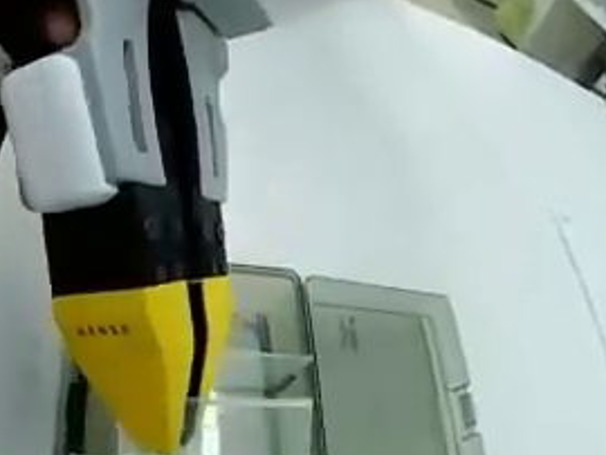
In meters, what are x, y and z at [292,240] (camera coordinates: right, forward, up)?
(-0.007, 0.340, -0.010)

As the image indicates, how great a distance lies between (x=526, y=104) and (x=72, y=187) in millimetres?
797

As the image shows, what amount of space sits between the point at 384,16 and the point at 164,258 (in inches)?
28.33

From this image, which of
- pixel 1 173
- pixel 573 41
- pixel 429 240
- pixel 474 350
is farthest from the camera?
pixel 573 41

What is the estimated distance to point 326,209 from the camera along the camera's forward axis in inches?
14.69

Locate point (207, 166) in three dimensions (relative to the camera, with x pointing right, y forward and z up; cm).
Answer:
(-2.7, 13.6, 1.8)

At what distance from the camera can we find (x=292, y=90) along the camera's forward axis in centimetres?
46.2

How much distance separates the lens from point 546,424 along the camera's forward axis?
332 mm

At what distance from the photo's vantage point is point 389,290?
301 millimetres

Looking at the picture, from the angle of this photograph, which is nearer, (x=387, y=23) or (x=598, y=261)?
(x=598, y=261)

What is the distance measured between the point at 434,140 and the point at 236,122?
0.753 ft

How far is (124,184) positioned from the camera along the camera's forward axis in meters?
0.090

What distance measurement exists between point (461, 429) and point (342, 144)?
10.51 inches

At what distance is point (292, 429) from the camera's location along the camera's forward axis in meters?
0.238

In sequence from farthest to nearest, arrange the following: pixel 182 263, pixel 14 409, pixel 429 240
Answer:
pixel 429 240, pixel 14 409, pixel 182 263

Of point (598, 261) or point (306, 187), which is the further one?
point (598, 261)

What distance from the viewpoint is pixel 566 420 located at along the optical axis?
1.128 feet

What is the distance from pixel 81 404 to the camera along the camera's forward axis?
0.592 feet

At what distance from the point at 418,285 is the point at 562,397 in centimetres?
17.6

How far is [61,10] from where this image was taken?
0.083 meters

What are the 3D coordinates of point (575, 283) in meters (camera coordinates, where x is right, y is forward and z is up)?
(0.309, 0.465, -0.055)

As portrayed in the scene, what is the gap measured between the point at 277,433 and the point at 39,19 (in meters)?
0.233

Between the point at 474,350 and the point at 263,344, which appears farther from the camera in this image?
the point at 474,350
